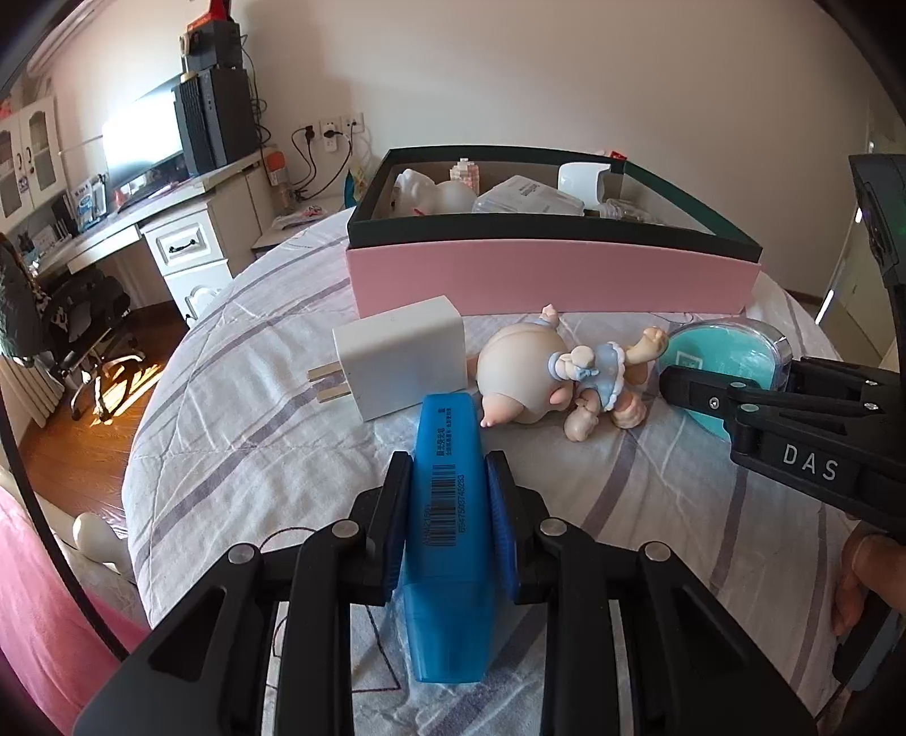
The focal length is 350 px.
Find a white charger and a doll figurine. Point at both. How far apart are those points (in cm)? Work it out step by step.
White charger: at (400, 357), depth: about 13.2 cm
Doll figurine: at (558, 380), depth: about 12.1 cm
Difference in the image plane: about 5.8 cm
Depth difference = 13.2 - 12.1 = 1.1 cm
Distance = sqrt(difference in the image plane^2 + depth difference^2) = sqrt(5.8^2 + 1.1^2) = 5.9 cm
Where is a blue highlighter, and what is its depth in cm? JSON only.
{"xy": [448, 533], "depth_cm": 9.1}
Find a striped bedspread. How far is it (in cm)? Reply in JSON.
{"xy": [238, 408], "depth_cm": 14.7}
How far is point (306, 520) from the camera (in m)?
0.110
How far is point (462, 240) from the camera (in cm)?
16.4
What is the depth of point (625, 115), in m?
1.012
